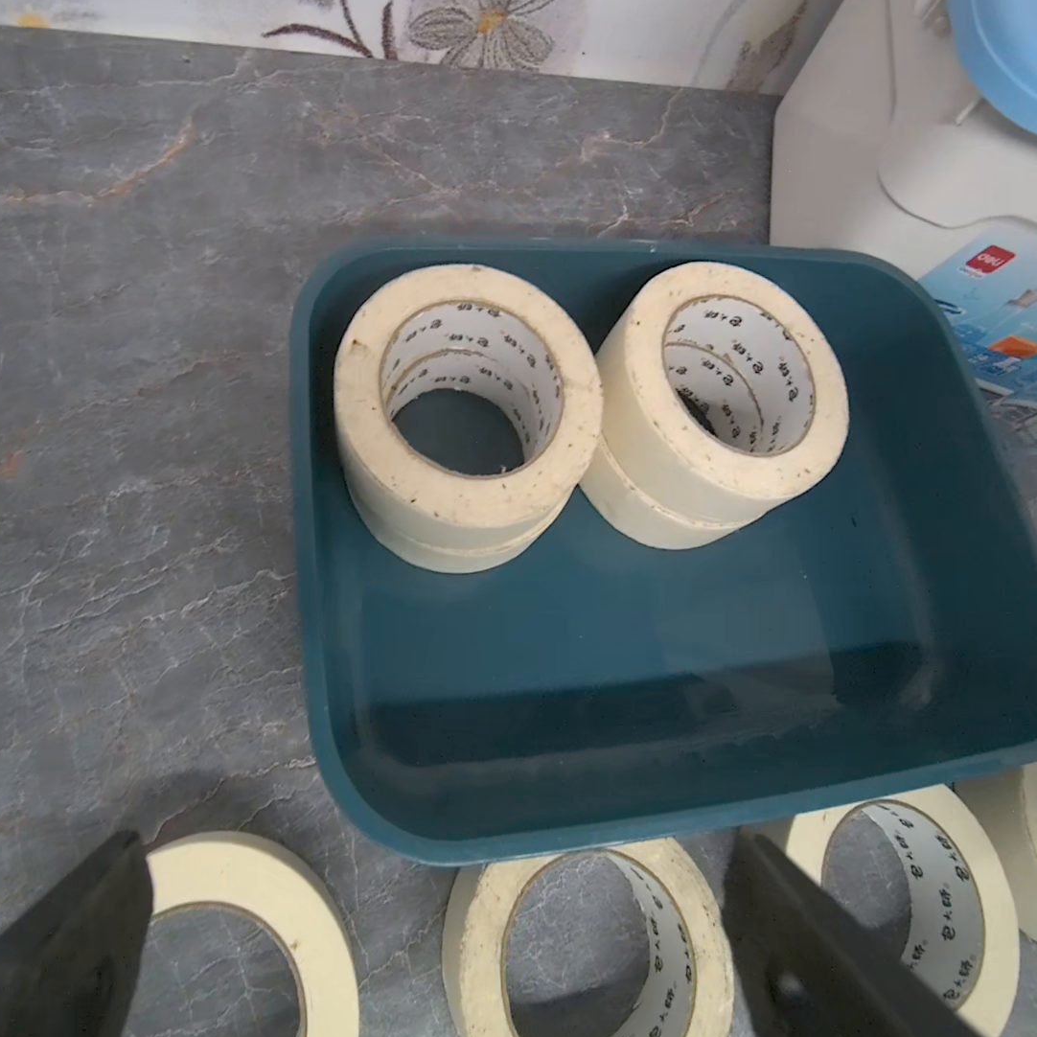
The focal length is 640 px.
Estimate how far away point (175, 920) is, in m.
0.258
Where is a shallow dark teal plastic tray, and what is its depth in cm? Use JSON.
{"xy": [598, 693], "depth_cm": 31.5}
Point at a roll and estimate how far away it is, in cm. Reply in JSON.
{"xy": [457, 326], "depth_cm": 29.8}
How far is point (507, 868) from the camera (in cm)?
25.4
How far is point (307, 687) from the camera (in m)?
0.228
